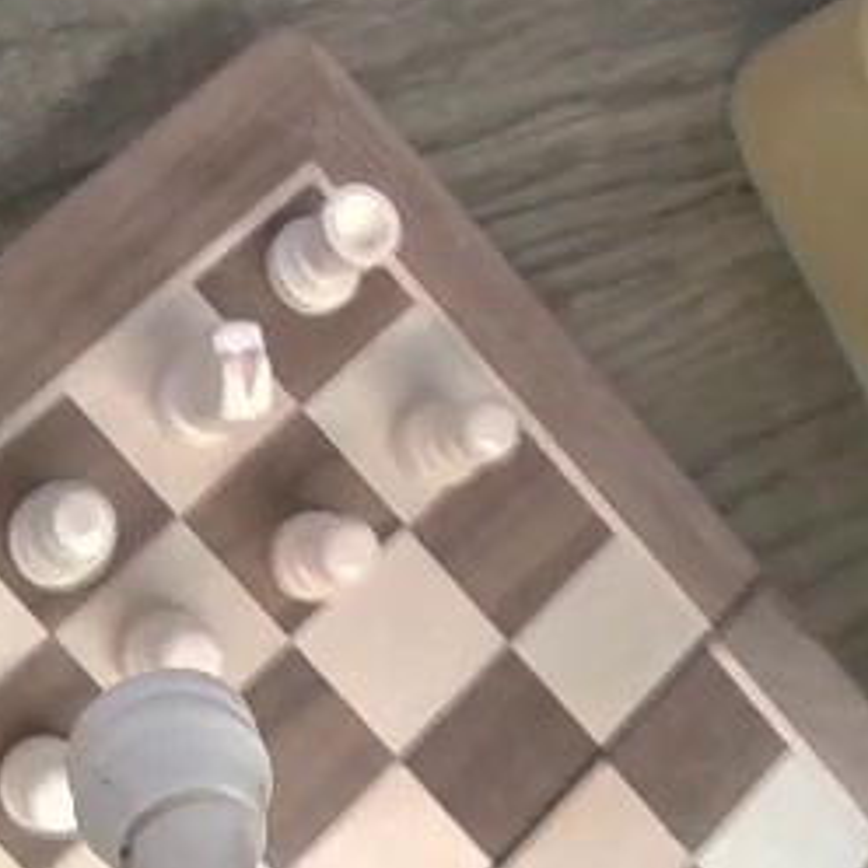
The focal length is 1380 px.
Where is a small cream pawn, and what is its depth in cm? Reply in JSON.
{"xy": [64, 523], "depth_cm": 23.2}
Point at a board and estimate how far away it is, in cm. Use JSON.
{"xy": [561, 740], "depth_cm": 26.2}
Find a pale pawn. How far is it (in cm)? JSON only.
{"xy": [320, 257], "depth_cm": 23.8}
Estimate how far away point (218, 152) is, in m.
0.253
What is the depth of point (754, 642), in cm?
27.3
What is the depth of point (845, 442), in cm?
31.3
